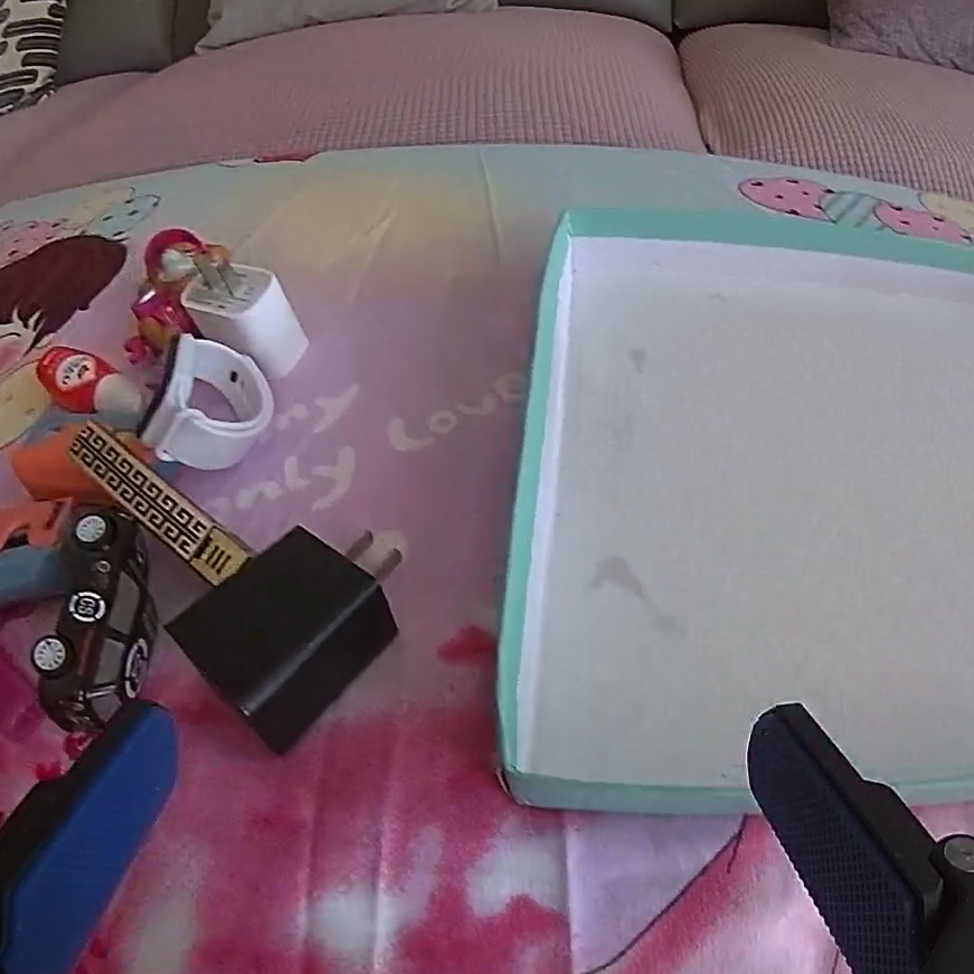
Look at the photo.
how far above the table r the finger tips approx. 5.1 cm
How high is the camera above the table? approx. 17.5 cm
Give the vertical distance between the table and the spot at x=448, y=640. approx. 0.0 cm
